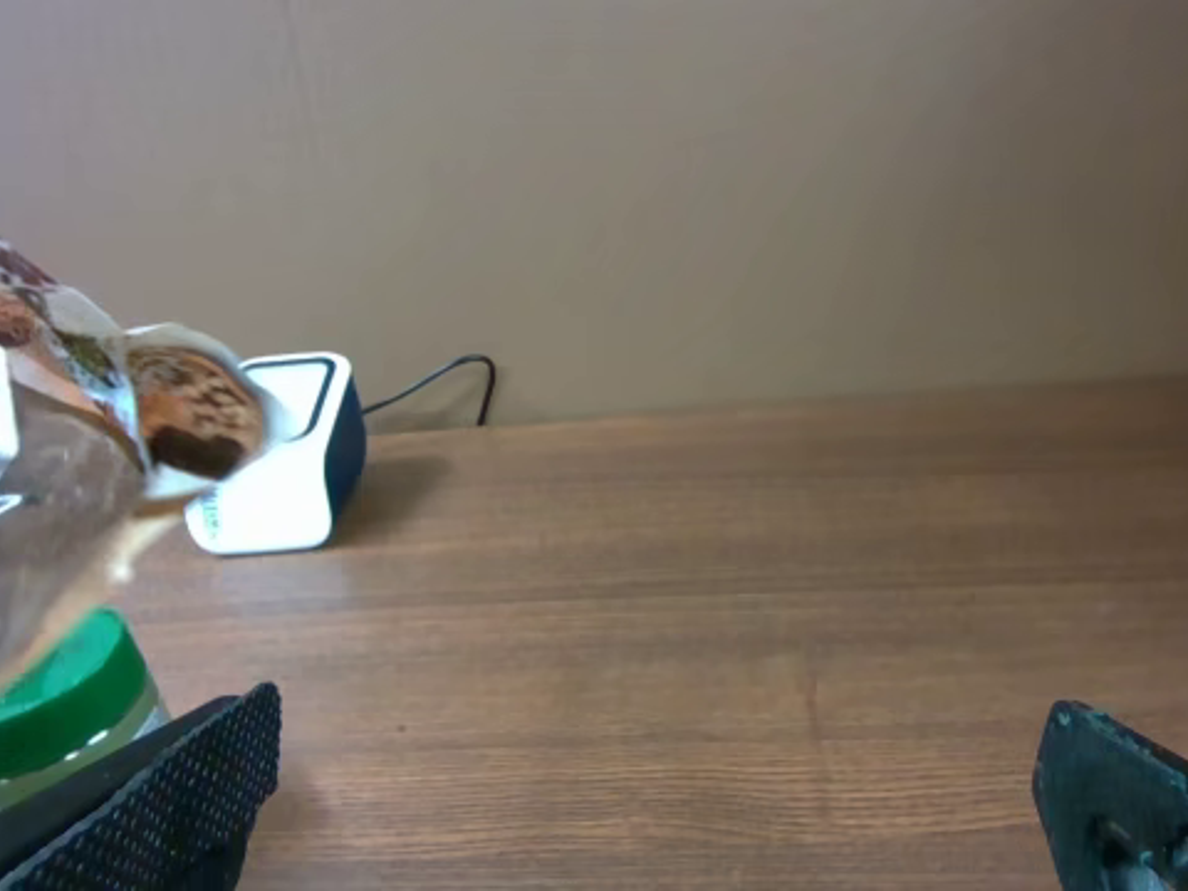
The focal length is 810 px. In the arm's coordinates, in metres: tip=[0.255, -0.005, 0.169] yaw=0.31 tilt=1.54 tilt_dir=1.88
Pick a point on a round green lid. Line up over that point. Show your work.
Round green lid: at (73, 696)
Going straight down, the gripper lands: below the picture
Offset right in the picture: about -0.200 m
Offset up in the picture: about 0.128 m
Picture right, in the arm's axes = (cos(yaw), sin(yaw)) = (cos(0.31), sin(0.31)) = (0.952, 0.305)
Picture up, in the arm's axes = (-sin(yaw), cos(yaw)) = (-0.305, 0.952)
Move = offset right * picture right + offset up * picture up = -0.200 * (0.952, 0.305) + 0.128 * (-0.305, 0.952) = (-0.229, 0.061) m
New position = tip + move = (0.255, -0.005) + (-0.229, 0.061) = (0.026, 0.056) m
Length of the move = sqrt((-0.229)^2 + 0.061^2) = 0.237 m
Lined up before the move (within 0.02 m)? 0.237 >= 0.02, so no
